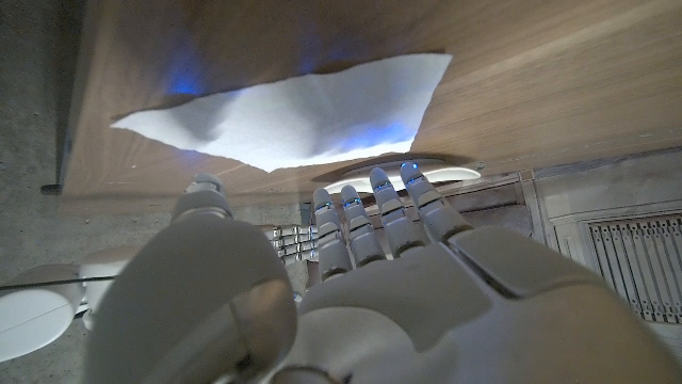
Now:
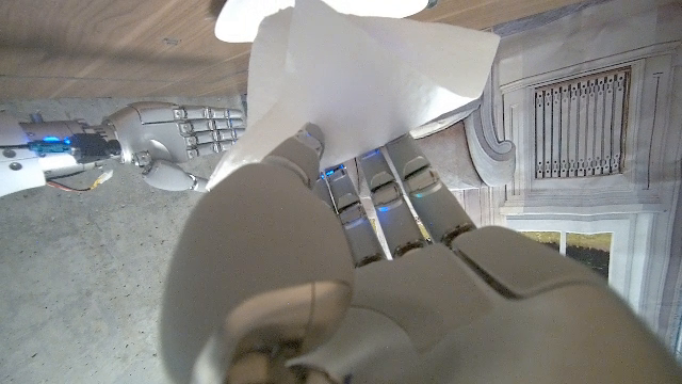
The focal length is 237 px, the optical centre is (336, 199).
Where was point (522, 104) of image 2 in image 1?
[578, 236]
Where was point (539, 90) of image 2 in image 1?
[594, 225]
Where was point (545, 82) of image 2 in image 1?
[598, 219]
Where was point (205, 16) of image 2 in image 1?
[308, 181]
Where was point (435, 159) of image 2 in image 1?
hidden
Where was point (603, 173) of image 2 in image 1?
out of view
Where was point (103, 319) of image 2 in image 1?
out of view
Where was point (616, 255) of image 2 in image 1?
out of view
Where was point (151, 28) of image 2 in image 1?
[268, 185]
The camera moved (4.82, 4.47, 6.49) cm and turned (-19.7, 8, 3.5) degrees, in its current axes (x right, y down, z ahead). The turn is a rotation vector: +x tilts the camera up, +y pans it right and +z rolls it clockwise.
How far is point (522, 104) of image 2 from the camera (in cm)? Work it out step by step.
Same point in image 1: (578, 236)
Lens distortion: small, but non-square pixels can throw off triangulation
Depth by eye ≈ 52.6 cm
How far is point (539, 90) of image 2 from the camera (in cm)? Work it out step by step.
Same point in image 1: (594, 225)
Lens distortion: small, but non-square pixels can throw off triangulation
Depth by eye ≈ 50.6 cm
